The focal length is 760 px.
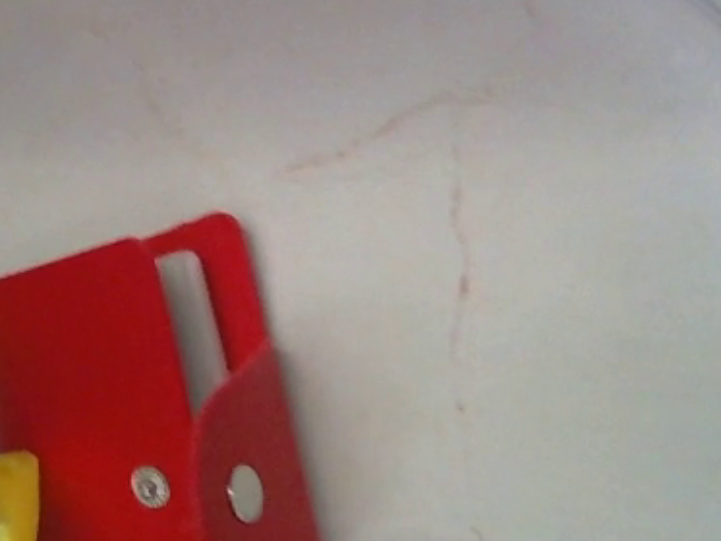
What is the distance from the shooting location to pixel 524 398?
5.63 inches

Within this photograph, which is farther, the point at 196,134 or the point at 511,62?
the point at 196,134

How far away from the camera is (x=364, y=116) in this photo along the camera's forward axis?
154 millimetres

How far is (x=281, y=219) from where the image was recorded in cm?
16.1

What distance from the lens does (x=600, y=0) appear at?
138 mm

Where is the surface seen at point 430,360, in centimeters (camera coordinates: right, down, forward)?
(1.3, 1.8, 15.0)

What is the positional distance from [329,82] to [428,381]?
0.063 metres

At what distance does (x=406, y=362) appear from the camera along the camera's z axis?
0.497 feet

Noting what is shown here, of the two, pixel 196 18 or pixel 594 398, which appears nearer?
pixel 594 398

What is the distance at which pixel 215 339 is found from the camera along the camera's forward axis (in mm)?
161

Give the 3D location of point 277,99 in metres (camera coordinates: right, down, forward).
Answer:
(-0.018, -0.035, 0.161)

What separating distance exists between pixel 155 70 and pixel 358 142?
53 mm

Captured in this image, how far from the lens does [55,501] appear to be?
0.552 feet

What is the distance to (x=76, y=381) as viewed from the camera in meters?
0.164

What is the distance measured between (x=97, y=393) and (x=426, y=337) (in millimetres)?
73

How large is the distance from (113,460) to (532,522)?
0.088 metres

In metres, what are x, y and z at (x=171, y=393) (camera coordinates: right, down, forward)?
(-0.039, 0.025, 0.153)

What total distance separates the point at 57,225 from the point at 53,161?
1.6cm

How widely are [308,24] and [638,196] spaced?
0.072 m

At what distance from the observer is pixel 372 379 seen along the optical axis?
0.154 m
